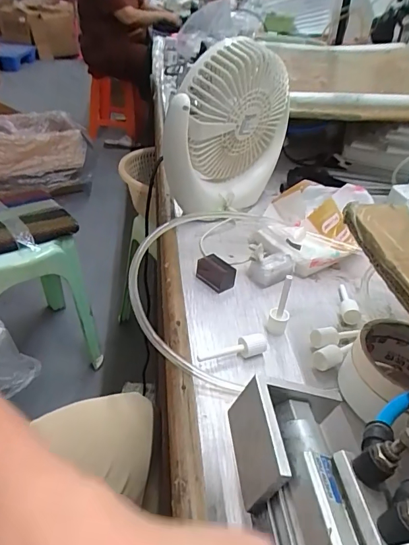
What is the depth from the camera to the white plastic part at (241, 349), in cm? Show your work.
Opposite edges: (199, 362), (266, 339)
True size across the view: about 6.4 cm
Size in the image = sqrt((266 - 199)^2 + (362 - 339)^2) = 71 px
Focal length: about 430 px
Distance from the camera = focal length * true size / size in the image = 430 * 6.4 / 71 = 38.8 cm
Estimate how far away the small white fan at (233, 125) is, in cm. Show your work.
Opposite edges: (226, 38), (226, 209)
True size across the view: about 22.3 cm
Size in the image = 209 - 38 = 171 px
Distance from the camera = focal length * true size / size in the image = 430 * 22.3 / 171 = 56.1 cm
